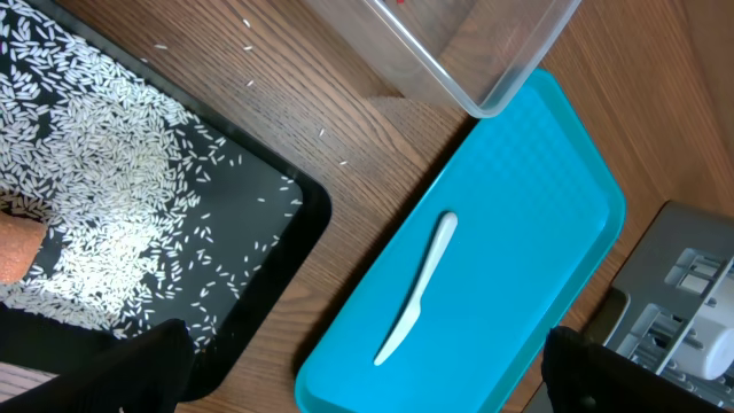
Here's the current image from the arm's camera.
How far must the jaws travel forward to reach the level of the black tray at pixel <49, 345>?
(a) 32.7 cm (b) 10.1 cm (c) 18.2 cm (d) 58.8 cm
(b) 10.1 cm
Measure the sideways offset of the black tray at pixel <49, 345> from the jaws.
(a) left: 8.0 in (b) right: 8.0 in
(a) left: 8.0 in
